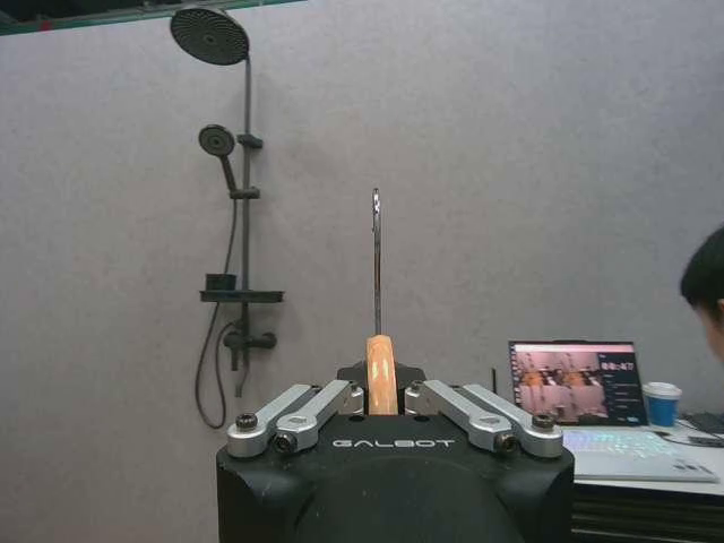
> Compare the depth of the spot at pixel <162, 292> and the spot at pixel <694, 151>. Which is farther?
The spot at pixel <162, 292> sits farther back.
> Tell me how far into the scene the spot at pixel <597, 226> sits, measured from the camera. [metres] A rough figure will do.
Looks like 1.4 meters.
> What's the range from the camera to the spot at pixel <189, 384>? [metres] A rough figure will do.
1.7 meters or so.
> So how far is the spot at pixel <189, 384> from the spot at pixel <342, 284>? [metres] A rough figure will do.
0.7 meters or so.
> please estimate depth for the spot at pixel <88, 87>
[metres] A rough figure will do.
I'd estimate 1.8 meters.
